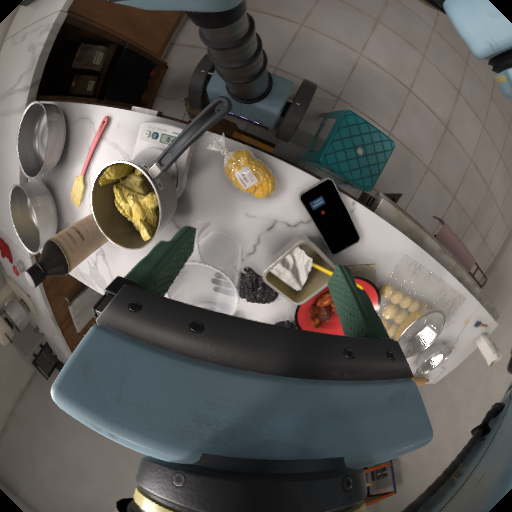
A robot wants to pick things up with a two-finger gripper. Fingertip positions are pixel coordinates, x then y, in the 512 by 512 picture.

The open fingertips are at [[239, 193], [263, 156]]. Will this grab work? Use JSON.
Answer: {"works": true}

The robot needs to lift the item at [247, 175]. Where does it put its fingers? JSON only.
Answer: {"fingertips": [[237, 192], [265, 158]]}

